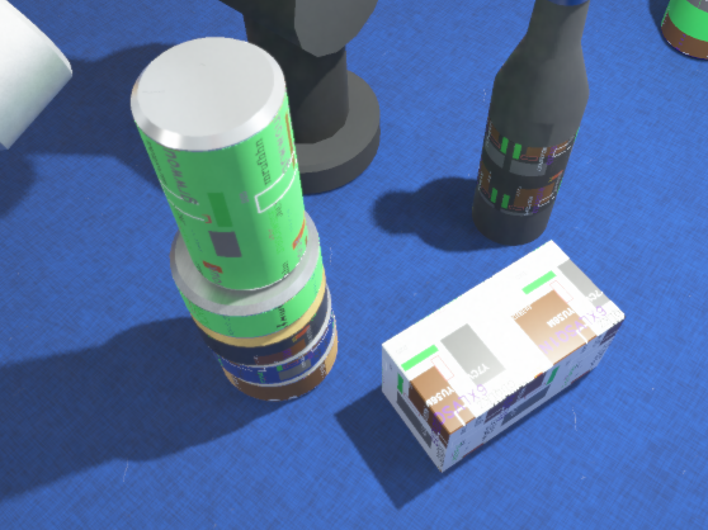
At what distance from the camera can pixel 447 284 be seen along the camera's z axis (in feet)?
1.836

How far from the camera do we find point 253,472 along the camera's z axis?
49.0 cm

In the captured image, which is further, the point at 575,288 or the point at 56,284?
the point at 56,284

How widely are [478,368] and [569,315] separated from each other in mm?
68

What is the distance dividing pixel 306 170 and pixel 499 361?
227 millimetres

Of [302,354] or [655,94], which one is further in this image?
[655,94]

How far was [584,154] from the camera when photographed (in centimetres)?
62.1

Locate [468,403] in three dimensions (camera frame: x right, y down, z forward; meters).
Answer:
(0.066, 0.080, 0.431)

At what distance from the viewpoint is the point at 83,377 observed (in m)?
0.530

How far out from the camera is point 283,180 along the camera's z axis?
0.342m

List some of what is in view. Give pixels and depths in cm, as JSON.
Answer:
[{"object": "can", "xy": [225, 159], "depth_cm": 30.5}, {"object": "box", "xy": [496, 353], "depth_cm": 44.7}, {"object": "bottle", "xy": [536, 108], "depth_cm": 45.4}]

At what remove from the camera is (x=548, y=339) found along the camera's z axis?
1.479 ft

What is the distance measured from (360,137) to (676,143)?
266 mm

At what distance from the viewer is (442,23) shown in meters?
0.711

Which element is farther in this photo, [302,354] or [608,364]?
[608,364]

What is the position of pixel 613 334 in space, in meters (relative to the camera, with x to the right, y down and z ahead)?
(0.164, 0.044, 0.474)

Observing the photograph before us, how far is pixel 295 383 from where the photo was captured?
1.612 ft

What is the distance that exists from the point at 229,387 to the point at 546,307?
0.223 m
